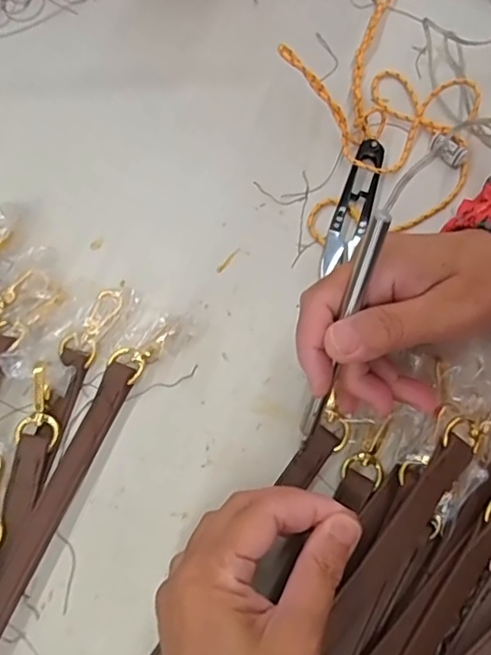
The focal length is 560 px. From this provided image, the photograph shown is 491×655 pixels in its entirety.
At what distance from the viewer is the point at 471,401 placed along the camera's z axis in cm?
29.7

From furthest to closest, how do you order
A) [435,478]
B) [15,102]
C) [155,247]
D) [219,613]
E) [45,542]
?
[15,102], [155,247], [45,542], [435,478], [219,613]

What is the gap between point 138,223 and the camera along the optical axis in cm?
37.0

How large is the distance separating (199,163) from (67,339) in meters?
0.14

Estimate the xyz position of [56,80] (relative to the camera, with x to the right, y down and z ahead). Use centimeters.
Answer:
(-13.4, -17.7, 40.9)

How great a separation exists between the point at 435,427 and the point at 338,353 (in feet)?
0.25

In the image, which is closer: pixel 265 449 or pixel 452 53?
pixel 265 449

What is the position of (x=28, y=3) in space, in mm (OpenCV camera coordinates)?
(-161, -243, 424)

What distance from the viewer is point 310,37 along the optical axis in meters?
0.40

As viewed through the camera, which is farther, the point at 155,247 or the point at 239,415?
the point at 155,247

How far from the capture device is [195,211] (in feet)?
1.20

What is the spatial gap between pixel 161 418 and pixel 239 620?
12.8 centimetres

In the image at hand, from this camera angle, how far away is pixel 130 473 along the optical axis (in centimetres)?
32.3

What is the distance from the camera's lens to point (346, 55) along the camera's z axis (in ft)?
1.25

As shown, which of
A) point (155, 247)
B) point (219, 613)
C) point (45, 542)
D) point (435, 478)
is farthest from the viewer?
point (155, 247)

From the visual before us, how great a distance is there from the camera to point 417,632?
0.895 ft

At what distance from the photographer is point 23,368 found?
32.9cm

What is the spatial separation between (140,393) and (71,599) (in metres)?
0.11

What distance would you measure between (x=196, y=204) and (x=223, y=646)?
249 mm

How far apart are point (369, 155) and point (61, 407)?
0.800ft

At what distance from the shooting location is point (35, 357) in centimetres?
33.2

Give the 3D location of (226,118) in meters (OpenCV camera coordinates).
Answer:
(-0.013, -0.144, 0.383)

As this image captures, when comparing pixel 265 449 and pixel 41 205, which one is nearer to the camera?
pixel 265 449
